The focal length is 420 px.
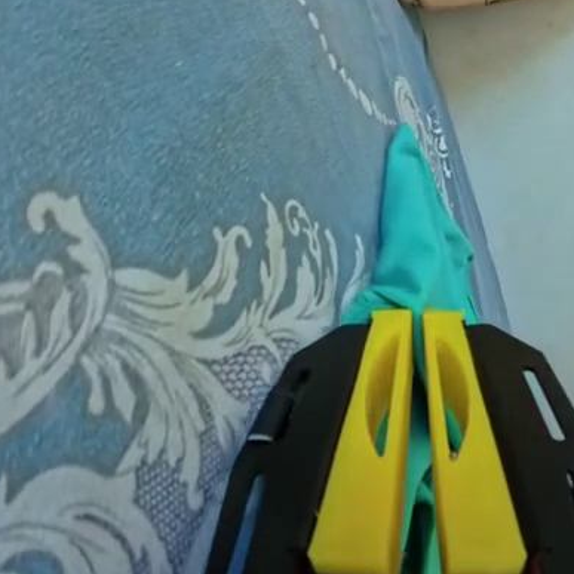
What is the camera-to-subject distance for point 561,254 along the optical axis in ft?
3.206

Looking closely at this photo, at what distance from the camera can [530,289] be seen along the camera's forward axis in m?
1.079

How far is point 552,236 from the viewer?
0.962m

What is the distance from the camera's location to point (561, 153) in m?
0.836

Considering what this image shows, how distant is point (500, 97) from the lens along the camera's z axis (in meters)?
0.826

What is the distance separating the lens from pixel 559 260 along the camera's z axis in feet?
3.249

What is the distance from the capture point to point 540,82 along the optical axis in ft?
2.518

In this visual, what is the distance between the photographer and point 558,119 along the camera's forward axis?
2.609 feet
